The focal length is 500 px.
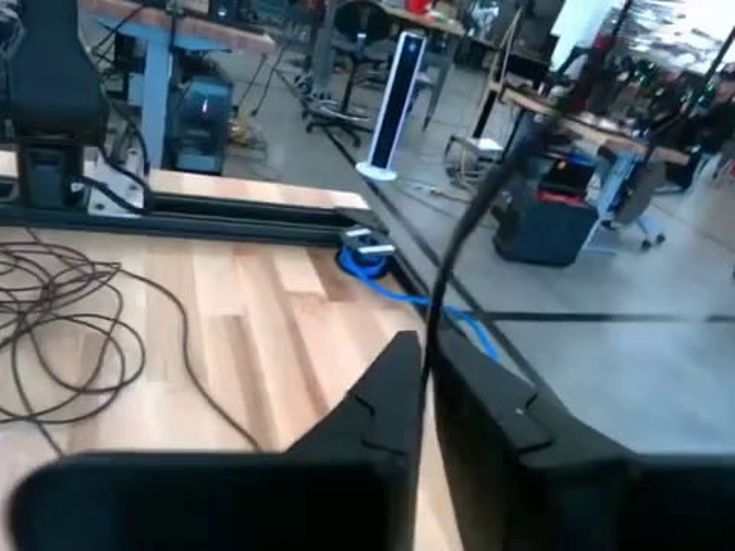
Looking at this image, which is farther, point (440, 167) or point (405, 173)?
point (440, 167)

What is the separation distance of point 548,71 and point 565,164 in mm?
755

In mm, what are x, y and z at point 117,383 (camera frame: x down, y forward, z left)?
(77, 356, 179)

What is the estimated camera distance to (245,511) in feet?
0.113

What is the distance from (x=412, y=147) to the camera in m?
4.255

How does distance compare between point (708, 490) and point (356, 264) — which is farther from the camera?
point (356, 264)

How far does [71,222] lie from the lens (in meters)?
0.499

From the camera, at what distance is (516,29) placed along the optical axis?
3.196 m

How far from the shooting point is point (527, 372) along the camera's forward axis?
1.905 metres

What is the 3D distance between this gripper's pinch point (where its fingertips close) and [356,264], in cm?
47.0

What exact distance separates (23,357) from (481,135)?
13.813 ft

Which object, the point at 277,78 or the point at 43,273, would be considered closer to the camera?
the point at 43,273

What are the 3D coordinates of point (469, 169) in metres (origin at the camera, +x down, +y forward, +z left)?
(-0.858, 3.961, -0.821)

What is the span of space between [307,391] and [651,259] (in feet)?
12.108

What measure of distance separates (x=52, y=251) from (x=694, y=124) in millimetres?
3560

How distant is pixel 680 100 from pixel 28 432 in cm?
355.6

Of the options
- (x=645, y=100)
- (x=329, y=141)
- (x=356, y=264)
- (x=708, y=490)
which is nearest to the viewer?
(x=708, y=490)

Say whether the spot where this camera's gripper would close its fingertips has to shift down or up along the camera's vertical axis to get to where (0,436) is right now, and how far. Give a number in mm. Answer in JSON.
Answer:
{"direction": "down", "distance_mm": 79}

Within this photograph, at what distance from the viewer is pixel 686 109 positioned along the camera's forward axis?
9.516ft

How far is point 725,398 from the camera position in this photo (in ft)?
6.980

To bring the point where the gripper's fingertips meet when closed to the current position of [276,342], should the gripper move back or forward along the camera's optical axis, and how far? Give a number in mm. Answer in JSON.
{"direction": "forward", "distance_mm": 332}

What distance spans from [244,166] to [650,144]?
2.380 metres

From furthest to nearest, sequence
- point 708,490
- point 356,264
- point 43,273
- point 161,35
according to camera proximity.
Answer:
point 161,35
point 356,264
point 43,273
point 708,490

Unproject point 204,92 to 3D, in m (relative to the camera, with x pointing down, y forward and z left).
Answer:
(-0.858, 2.319, 0.762)

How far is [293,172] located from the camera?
9.917 feet

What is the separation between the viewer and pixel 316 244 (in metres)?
0.612

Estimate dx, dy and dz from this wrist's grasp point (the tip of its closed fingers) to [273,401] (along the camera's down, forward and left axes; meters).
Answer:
(0.079, 0.272, 0.085)
